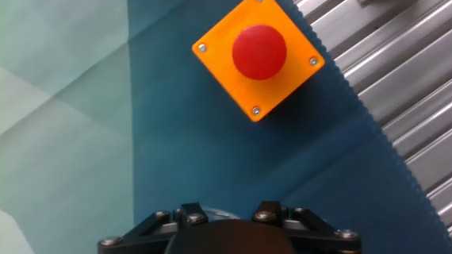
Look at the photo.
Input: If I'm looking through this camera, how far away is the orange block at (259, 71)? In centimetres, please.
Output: About 25.5 cm.
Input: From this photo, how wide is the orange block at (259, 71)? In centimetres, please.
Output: About 7.2 cm.
